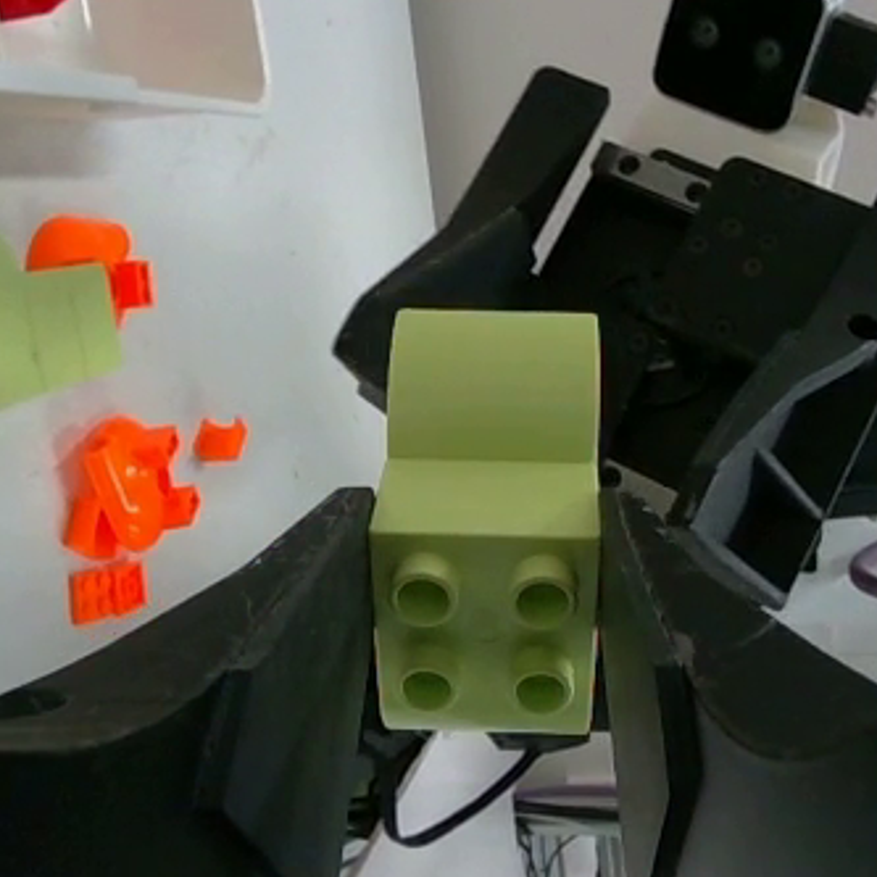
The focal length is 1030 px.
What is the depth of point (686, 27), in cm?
27.9
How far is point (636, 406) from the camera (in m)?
0.268
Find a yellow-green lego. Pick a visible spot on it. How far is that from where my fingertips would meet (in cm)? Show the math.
Where the fingertips would meet: at (502, 509), depth ≈ 14.9 cm
Yellow-green lego: at (488, 520), depth ≈ 14.6 cm
Forward = object depth − fingertip depth = 14.6 − 14.9 = -0.3 cm
Right of the fingertips ≈ -0.2 cm
Down from the fingertips ≈ 0.1 cm
Total distance = √(forward² + right² + down²) = √((-0.3)² + (-0.2)² + 0.1²) = 0.4 cm
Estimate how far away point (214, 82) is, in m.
0.354
